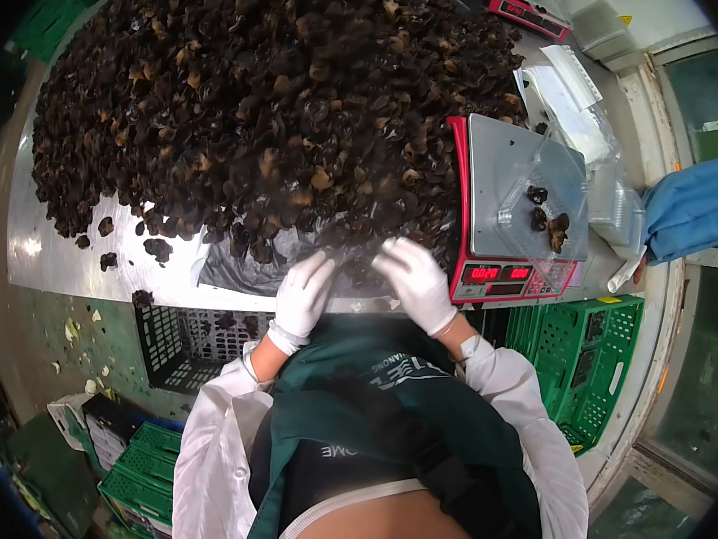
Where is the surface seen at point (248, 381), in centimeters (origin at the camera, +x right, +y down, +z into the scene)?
(-16.2, 16.2, 35.5)

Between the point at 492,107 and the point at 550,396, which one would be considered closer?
the point at 492,107

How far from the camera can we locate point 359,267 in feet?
1.483

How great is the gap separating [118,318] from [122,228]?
121.2cm

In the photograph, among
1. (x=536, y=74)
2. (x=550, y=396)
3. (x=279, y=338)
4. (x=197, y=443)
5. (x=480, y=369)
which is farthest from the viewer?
(x=550, y=396)

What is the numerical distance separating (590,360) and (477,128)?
92.5 centimetres

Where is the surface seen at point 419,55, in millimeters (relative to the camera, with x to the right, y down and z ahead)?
(88, -317, 310)

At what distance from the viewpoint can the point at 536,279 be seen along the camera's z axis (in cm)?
43.9

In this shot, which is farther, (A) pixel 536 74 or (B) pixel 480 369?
(A) pixel 536 74

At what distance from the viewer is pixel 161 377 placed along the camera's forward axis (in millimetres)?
715

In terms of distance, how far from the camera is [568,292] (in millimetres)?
513

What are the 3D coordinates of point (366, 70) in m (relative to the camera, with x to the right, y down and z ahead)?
(0.008, -0.273, 0.308)

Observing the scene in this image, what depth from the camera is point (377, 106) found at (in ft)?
1.147

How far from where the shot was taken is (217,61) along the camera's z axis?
24.5 centimetres

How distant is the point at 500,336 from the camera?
0.859 metres

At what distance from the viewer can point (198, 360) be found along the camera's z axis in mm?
908

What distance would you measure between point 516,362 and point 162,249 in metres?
0.610

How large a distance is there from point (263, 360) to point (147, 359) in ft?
2.106

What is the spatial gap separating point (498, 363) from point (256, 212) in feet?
1.413

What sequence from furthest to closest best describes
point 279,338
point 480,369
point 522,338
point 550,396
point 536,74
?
1. point 522,338
2. point 550,396
3. point 536,74
4. point 279,338
5. point 480,369

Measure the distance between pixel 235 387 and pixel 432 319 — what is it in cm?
30.5

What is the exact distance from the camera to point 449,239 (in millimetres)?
458

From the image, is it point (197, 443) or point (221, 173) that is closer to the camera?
point (197, 443)
